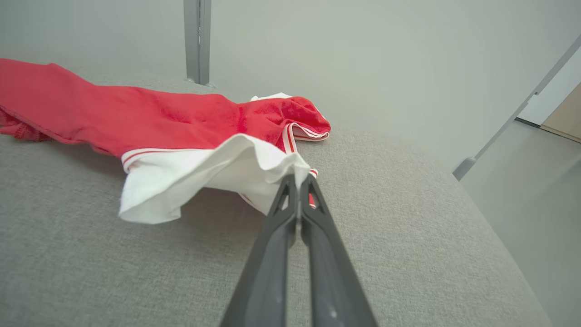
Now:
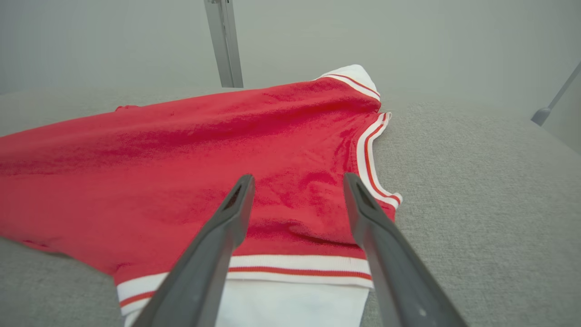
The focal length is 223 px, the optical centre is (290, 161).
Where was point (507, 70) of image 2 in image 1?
[444, 120]
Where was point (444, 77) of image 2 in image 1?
[392, 115]
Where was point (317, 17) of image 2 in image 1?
[290, 36]
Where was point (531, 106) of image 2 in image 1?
[458, 154]
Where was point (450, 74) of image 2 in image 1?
[397, 113]
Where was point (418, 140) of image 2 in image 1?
[337, 165]
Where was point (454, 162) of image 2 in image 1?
[359, 189]
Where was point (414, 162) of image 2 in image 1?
[325, 184]
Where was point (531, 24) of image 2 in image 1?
[469, 84]
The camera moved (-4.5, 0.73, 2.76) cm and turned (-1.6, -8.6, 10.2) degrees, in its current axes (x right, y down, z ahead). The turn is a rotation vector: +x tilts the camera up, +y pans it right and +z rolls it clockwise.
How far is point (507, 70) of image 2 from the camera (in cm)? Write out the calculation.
In image 1: (444, 120)
Lens distortion: too large to triangulate
Depth by eye ≈ 60.1 cm
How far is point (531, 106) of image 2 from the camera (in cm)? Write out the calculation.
In image 1: (458, 154)
Lens distortion: too large to triangulate
Depth by eye ≈ 65.4 cm
